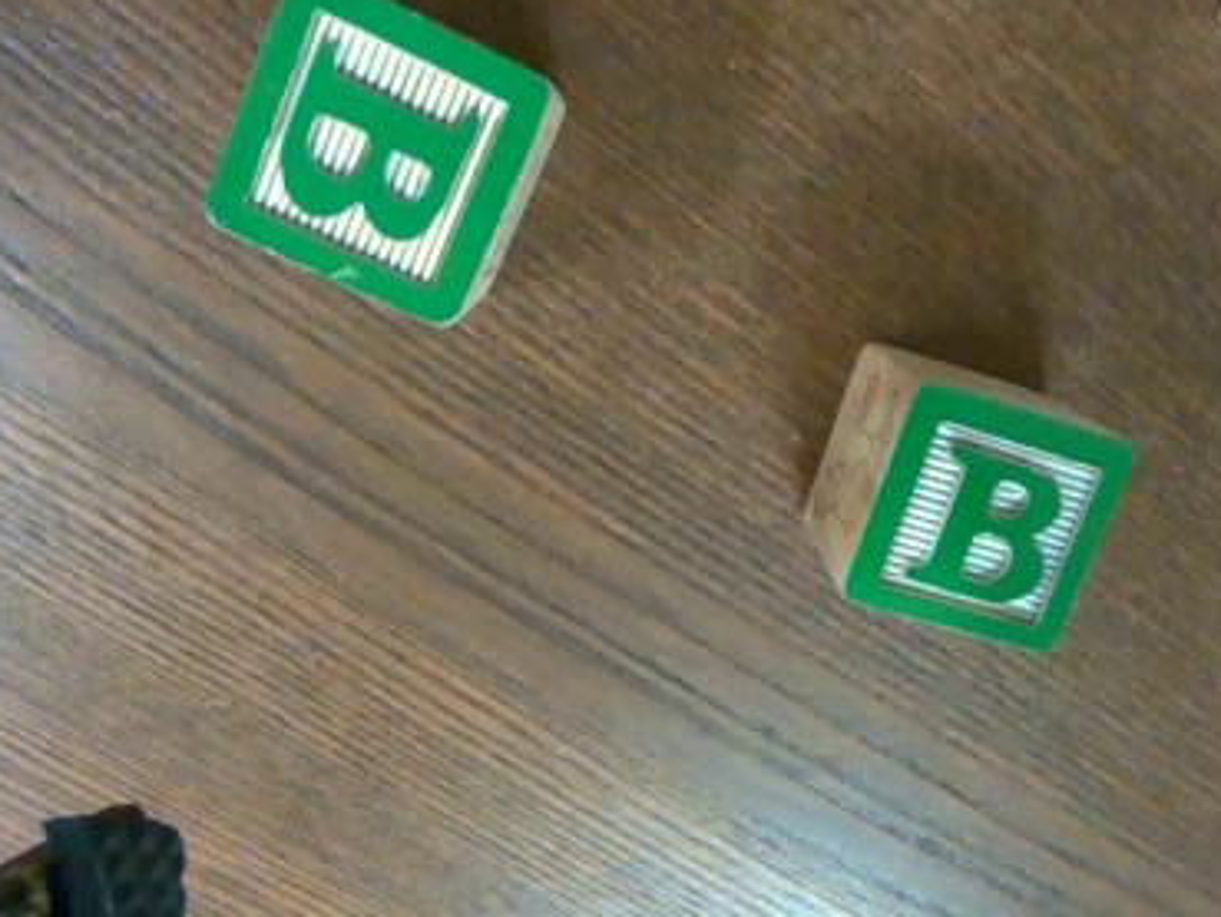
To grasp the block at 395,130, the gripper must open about 3.1cm.
